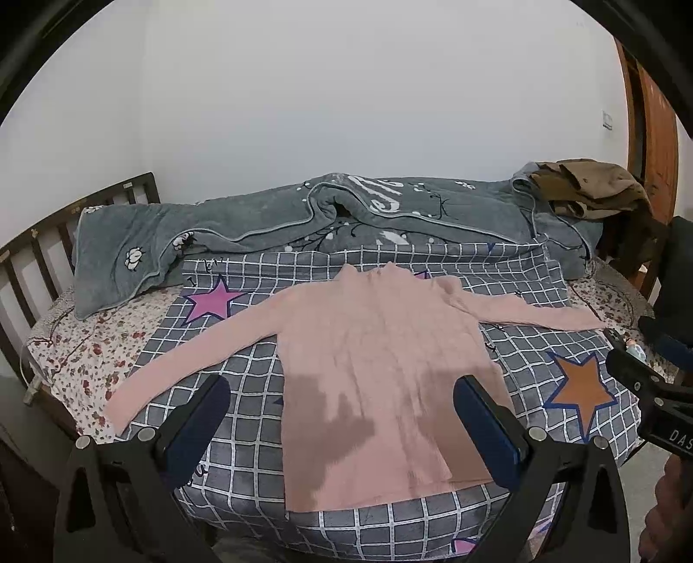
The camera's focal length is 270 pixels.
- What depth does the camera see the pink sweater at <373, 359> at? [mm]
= 405
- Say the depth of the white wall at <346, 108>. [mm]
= 797
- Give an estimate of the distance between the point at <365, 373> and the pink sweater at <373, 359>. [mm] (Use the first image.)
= 29
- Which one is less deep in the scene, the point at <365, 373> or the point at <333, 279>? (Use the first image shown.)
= point at <365, 373>
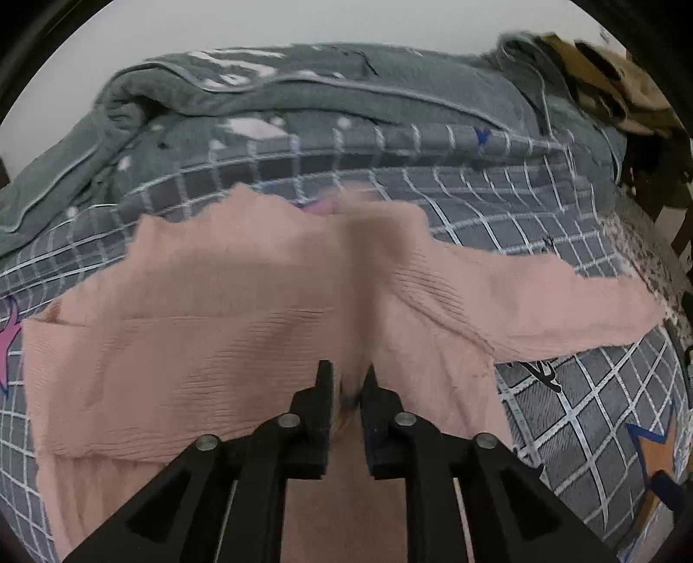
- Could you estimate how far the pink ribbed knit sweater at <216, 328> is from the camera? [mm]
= 153
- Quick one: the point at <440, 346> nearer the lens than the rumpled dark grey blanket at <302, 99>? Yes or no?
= yes
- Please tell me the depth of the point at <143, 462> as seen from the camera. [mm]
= 96
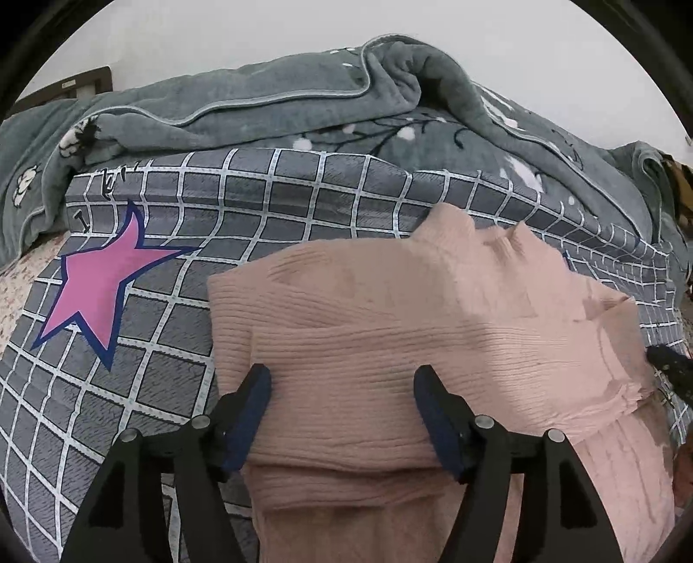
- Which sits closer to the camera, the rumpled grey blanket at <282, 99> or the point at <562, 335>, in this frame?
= point at <562, 335>
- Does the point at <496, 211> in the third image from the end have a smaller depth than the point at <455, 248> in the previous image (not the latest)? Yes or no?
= no
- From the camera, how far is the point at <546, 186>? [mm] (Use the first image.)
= 532
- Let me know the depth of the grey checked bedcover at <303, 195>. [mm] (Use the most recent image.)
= 227
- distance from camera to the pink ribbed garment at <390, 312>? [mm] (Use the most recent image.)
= 157
